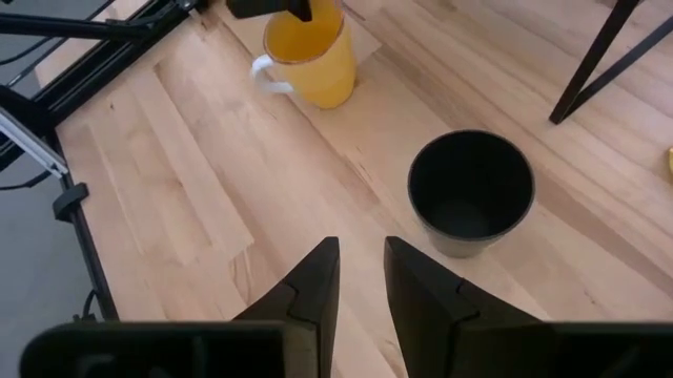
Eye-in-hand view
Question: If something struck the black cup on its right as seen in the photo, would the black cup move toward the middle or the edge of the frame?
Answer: The middle.

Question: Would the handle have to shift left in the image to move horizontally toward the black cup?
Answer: No.

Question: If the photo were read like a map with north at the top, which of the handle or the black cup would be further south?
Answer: The black cup.

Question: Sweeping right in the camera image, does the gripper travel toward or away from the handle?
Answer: Away from.

